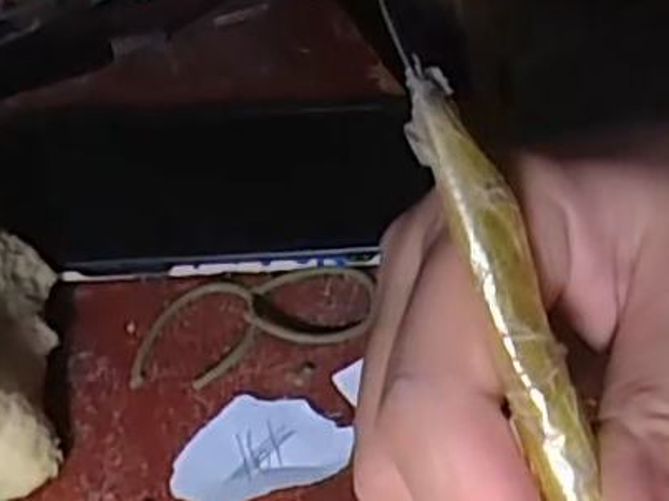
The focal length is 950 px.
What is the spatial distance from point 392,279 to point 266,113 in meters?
0.201

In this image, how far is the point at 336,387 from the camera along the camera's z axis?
289mm

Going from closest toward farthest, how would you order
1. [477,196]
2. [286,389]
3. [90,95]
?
[477,196]
[286,389]
[90,95]

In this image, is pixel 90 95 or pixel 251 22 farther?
pixel 251 22

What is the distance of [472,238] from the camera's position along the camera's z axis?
143mm

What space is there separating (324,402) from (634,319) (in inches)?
5.31

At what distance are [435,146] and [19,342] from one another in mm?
180

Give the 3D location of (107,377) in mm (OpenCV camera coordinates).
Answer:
(-66, 37, 302)

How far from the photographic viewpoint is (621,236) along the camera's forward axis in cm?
17.4

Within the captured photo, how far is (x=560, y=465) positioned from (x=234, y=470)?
0.145 m

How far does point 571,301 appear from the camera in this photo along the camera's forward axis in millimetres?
175

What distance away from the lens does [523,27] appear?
1.644 meters

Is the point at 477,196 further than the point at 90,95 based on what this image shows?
No

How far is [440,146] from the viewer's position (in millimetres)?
143

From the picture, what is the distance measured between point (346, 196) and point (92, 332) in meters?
0.134

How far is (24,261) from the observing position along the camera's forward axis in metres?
0.304

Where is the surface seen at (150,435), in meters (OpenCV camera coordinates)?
(-0.050, 0.051, 0.286)

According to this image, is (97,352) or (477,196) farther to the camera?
(97,352)

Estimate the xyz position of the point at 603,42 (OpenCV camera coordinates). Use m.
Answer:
(0.525, -0.407, 1.773)

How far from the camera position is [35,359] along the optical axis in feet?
0.951

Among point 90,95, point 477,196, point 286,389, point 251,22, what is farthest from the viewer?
point 251,22

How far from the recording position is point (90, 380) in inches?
11.89
